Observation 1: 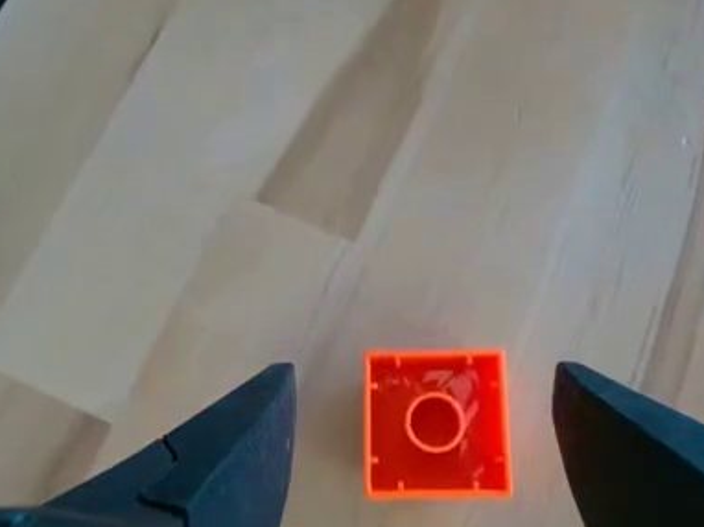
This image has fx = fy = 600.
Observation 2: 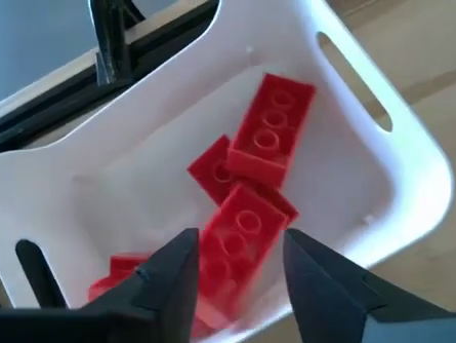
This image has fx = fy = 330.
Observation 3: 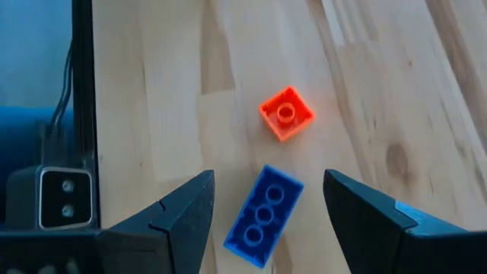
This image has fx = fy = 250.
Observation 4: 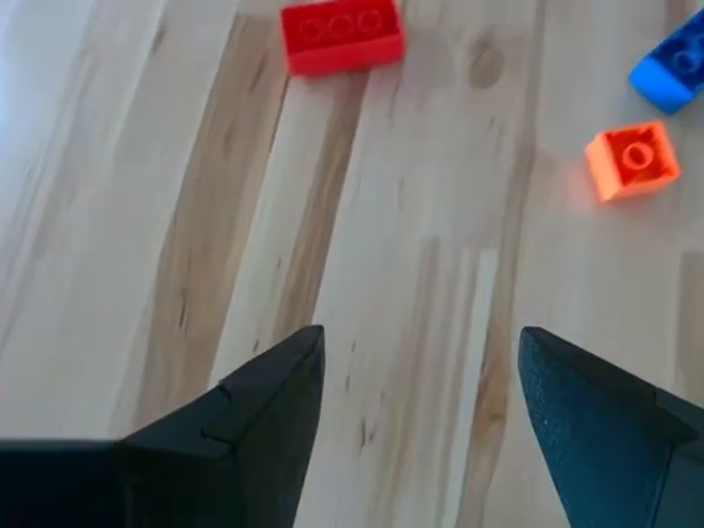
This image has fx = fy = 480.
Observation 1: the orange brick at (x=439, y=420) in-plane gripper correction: 0.1 inches right and 0.7 inches down
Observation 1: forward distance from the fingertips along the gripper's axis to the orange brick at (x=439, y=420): 0.7 inches
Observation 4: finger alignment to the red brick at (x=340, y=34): 1.4 inches left and 3.4 inches up
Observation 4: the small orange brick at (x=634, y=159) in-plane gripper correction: 4.5 inches right and 1.0 inches up
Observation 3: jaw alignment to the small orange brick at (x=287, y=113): 0.7 inches right and 0.2 inches up
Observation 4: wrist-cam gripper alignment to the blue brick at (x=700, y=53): 6.1 inches right and 3.0 inches up
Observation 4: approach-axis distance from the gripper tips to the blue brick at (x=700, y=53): 6.9 inches
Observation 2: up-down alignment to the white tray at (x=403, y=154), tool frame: 0.8 inches up
